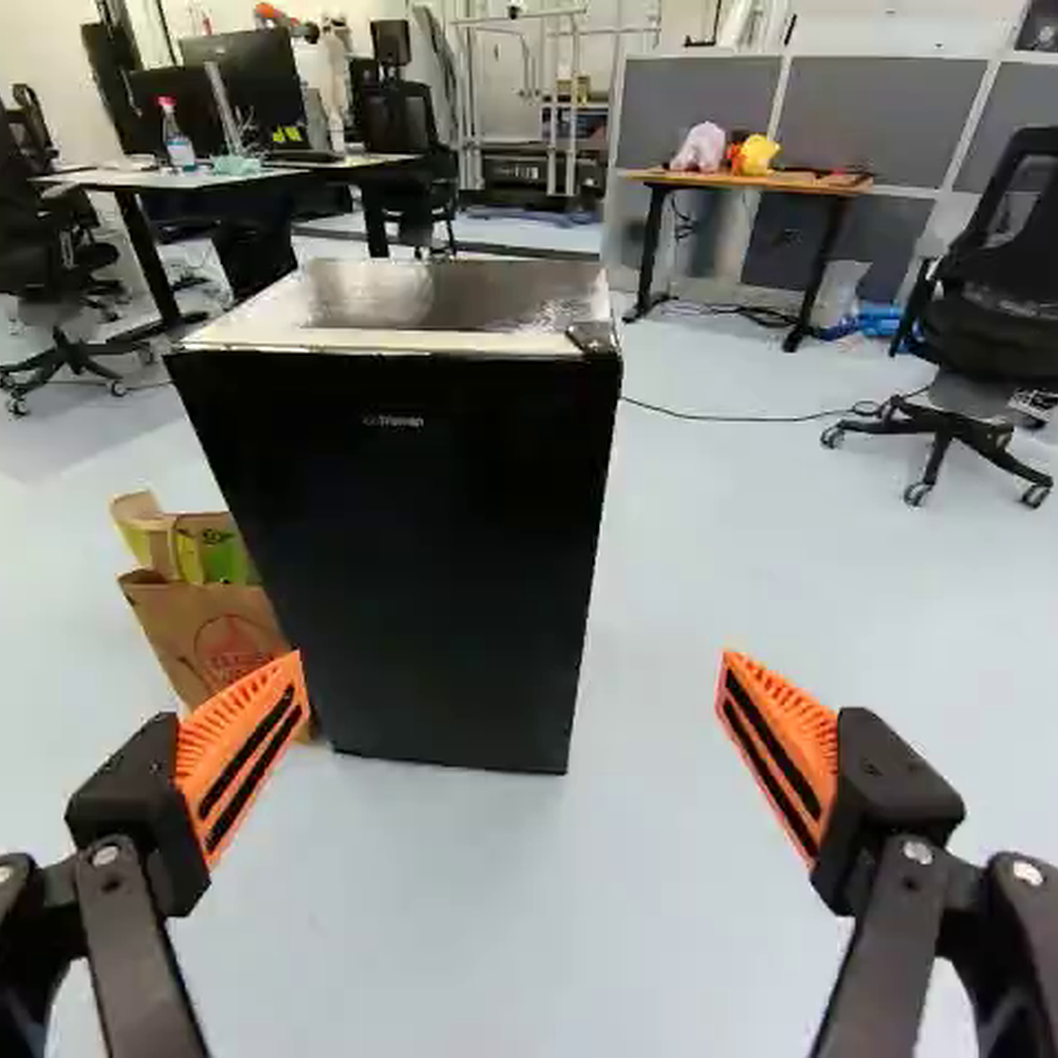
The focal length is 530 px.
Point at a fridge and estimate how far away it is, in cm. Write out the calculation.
Location: (400, 508)
Edges: (221, 490), (599, 521)
Apparent size = √((599 - 221)² + (521 - 490)²) = 379 px
Physical size ≈ 44.0 cm
Depth = focal length · physical size / apparent size = 530 · 44.0 / 379 = 61.5 cm
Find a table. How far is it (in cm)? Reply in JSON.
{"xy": [794, 181], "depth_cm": 229.7}
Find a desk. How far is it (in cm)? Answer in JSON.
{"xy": [113, 181], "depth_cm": 184.5}
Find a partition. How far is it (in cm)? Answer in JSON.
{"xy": [882, 113], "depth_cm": 230.7}
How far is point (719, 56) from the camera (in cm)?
248.5
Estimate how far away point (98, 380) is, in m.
2.515
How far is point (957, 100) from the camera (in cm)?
216.6
